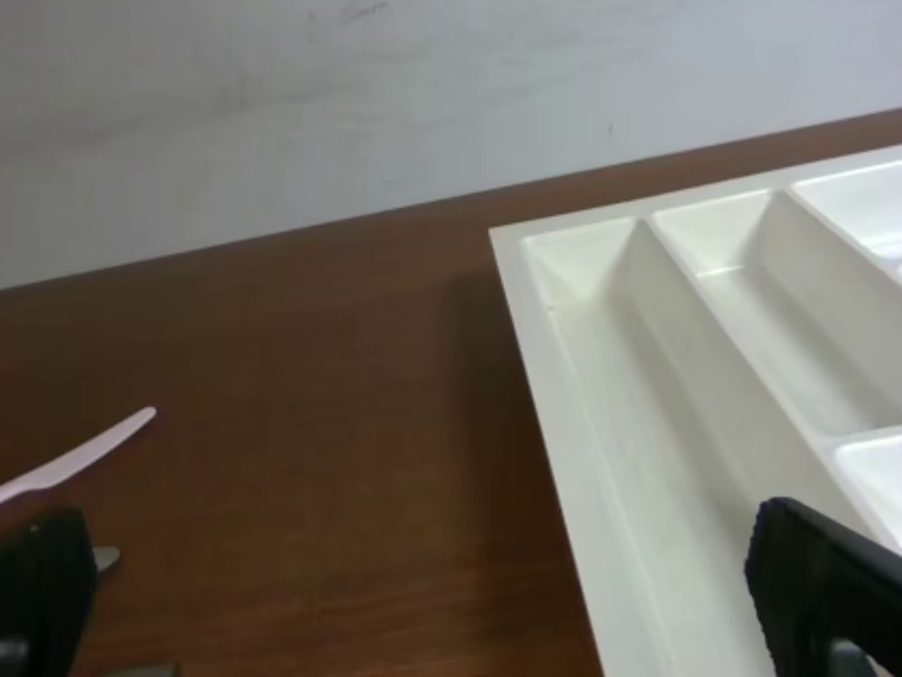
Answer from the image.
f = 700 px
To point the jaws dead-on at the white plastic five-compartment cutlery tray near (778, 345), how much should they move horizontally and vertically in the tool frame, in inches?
7.3 right, 4.4 down
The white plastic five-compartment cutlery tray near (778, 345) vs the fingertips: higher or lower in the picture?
higher
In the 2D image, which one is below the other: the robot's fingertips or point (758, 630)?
point (758, 630)
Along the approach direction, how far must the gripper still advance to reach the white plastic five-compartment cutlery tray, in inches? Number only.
9.6
